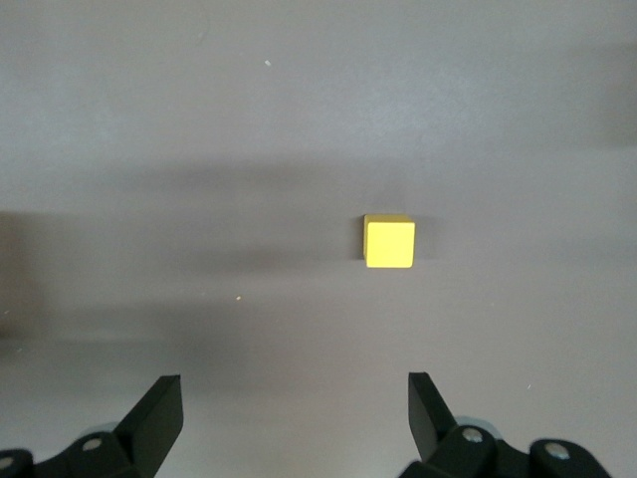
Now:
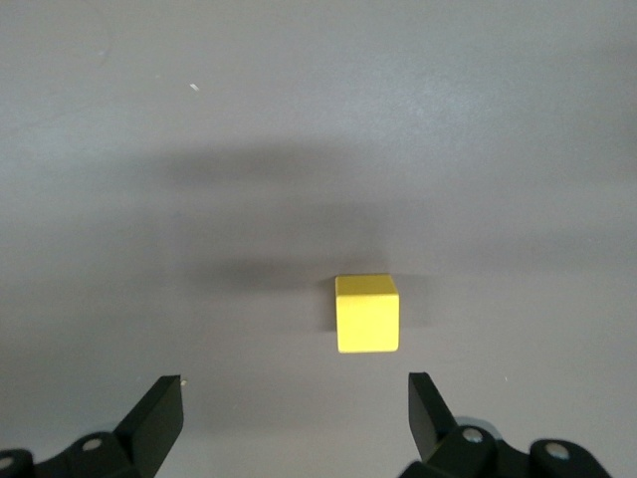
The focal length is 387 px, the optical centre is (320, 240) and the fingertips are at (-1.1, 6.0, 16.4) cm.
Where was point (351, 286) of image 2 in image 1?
[377, 219]
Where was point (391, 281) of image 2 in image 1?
[408, 218]
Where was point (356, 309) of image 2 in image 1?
[381, 233]
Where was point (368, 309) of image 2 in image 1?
[390, 233]
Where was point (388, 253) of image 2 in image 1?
[406, 197]
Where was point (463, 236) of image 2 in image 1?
[465, 187]
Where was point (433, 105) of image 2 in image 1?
[445, 85]
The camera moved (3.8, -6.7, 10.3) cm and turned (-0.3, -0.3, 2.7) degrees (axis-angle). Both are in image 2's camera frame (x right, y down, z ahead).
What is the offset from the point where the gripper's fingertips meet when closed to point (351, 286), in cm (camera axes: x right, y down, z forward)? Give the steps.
In image 1: (377, 219)
Lens distortion: small
Without the rotation = (377, 219) rotated by (0.3, 0.3, -2.7) degrees = (378, 214)
Shift in y = 214 − 286 = -72 px
Pixels from centre = 214 − 240 = -26 px
Depth = (focal length × move down − pixels from centre × move ahead) ÷ shift = (387 × (-6.7) − (-26) × 10.3) ÷ (-72) = (-2592.9 − (-267.8)) ÷ (-72) = -2325.1 ÷ (-72) = 32.3 cm
Right of the camera = (x − centre x) × depth ÷ focal length = (351 − 320) × 32.3 ÷ 387 = 2.6 cm
Down from the camera = (y − centre y) × depth ÷ focal length = (286 − 240) × 32.3 ÷ 387 = 3.8 cm
Offset = (right, down, depth) − fingertips = (2.6, 3.8, 32.3) − (-1.1, 6.0, 16.4) = (3.7, -2.2, 15.9) cm
Would the fingertips close on that exact spot? no
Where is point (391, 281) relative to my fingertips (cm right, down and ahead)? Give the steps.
In image 1: (408, 218)
Lens distortion: small
Without the rotation = (408, 218) rotated by (0.3, 0.3, -2.7) degrees = (409, 212)
Shift in y = 212 − 281 = -69 px
Pixels from centre = 212 − 240 = -28 px
Depth = (focal length × move down − pixels from centre × move ahead) ÷ shift = (387 × (-6.7) − (-28) × 10.3) ÷ (-69) = (-2592.9 − (-288.4)) ÷ (-69) = -2304.5 ÷ (-69) = 33.4 cm
Right of the camera = (x − centre x) × depth ÷ focal length = (391 − 320) × 33.4 ÷ 387 = 6.1 cm
Down from the camera = (y − centre y) × depth ÷ focal length = (281 − 240) × 33.4 ÷ 387 = 3.5 cm
Offset = (right, down, depth) − fingertips = (6.1, 3.5, 33.4) − (-1.1, 6.0, 16.4) = (7.2, -2.5, 17.0) cm
Would the fingertips close on that exact spot? no
